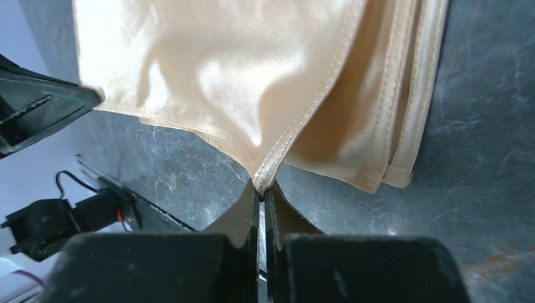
Query: how far forward along the gripper's pointing direction is the cloth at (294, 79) relative to the finger tips
Measure in millimetres. A rough figure will do. Answer in a sentence.
Result: The cloth lies ahead of the gripper tips, along the gripper axis, by 30 mm.
Query: Can you confirm the cloth lies to the right of the end effector? Answer yes or no.
Result: yes
